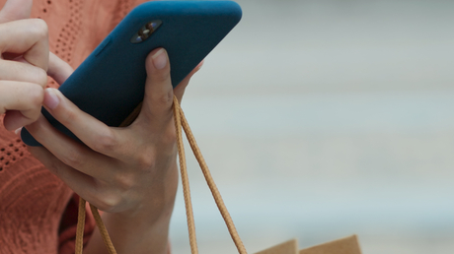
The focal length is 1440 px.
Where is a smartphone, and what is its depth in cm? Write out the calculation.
Location: (131, 49)
Edge pixels: (23, 138), (228, 0)
Span in pixels = sqrt((228 - 23)^2 + (138 - 0)^2) = 247 px
Actual span ≈ 14.0 cm
Distance = focal length * actual span / span in pixels = 1440 * 14.0 / 247 = 81.6 cm
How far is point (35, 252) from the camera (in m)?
0.979
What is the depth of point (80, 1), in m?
1.017
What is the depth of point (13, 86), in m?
0.805
